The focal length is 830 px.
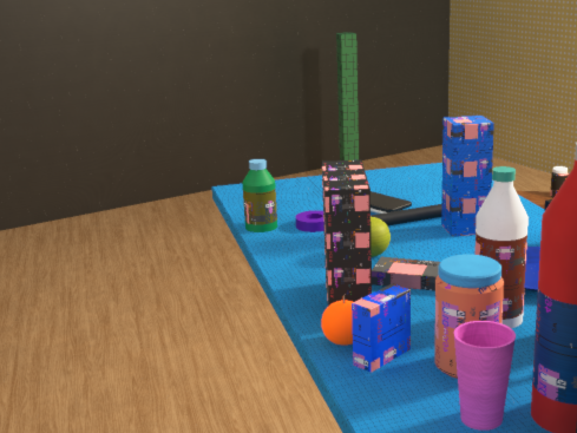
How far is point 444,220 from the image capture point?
150.1cm

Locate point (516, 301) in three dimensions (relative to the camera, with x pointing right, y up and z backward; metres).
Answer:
(0.308, -0.115, -1.099)

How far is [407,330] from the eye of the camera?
1055mm

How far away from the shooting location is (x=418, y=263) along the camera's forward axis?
1287 mm

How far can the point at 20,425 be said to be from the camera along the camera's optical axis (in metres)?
2.547

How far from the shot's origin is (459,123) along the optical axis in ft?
4.622

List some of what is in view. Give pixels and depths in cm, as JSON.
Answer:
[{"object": "bottle", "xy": [260, 198], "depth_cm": 151.2}]

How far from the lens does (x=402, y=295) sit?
1.032 meters

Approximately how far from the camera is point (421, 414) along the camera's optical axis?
3.020 feet

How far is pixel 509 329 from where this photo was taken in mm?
879
